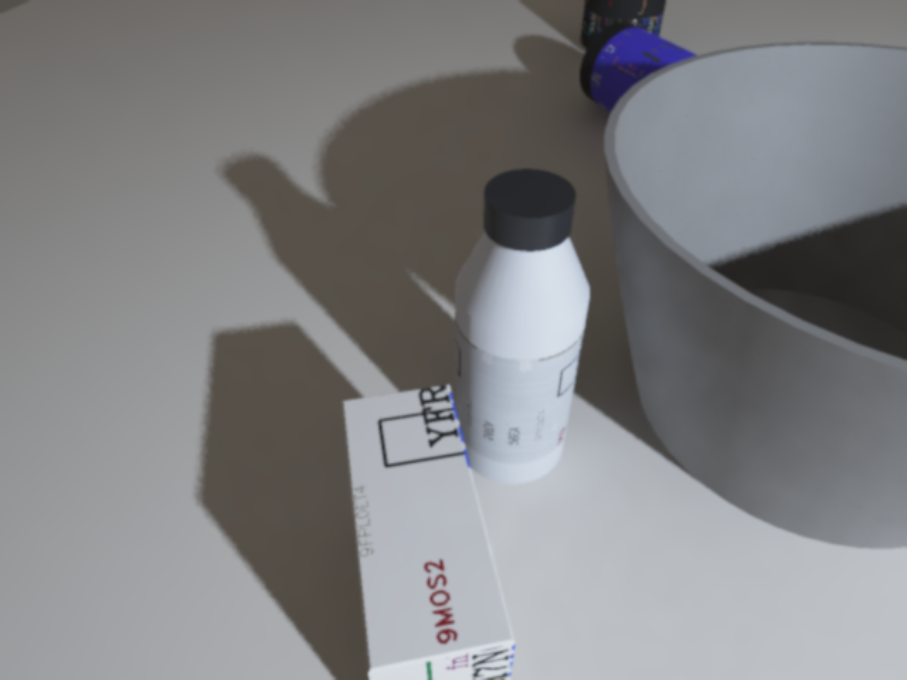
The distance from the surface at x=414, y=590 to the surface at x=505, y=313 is 9.4 centimetres.
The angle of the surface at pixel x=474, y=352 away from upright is 0°.
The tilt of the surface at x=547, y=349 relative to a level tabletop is 90°.
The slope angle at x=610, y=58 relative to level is 56°.
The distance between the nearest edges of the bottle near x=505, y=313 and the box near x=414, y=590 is 1.5 centimetres.
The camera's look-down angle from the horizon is 44°.
